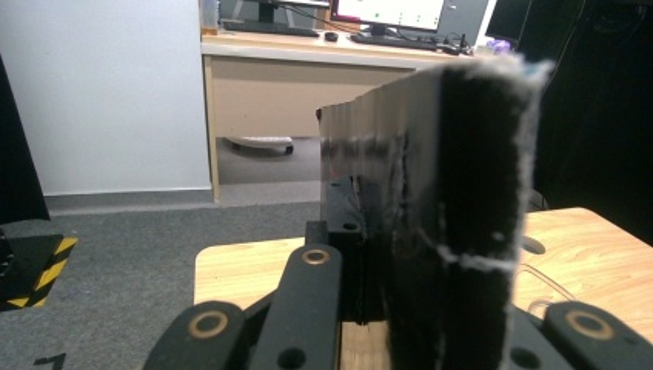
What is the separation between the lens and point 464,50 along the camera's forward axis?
176.0 centimetres

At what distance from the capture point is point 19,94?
120.8 centimetres

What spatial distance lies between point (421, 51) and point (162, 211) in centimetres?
144.2

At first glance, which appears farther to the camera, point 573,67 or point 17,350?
point 573,67

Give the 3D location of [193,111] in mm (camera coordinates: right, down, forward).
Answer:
(-565, -309, 1405)

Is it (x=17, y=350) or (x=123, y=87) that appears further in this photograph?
(x=123, y=87)

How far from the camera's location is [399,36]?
5.884 feet

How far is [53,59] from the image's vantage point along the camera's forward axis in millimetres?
1179

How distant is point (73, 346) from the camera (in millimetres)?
950

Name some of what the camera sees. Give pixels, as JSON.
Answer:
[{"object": "magazine", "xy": [453, 224]}]

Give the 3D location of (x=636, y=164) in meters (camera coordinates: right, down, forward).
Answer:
(1.264, -0.085, 1.354)

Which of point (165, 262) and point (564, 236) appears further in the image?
point (165, 262)

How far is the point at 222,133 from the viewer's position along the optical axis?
1.50 metres

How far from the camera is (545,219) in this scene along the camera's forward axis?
2.181 ft

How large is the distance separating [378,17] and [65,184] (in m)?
1.64

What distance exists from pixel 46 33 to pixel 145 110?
376 millimetres

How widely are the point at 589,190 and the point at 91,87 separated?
2153 millimetres

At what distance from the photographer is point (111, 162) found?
1422 millimetres
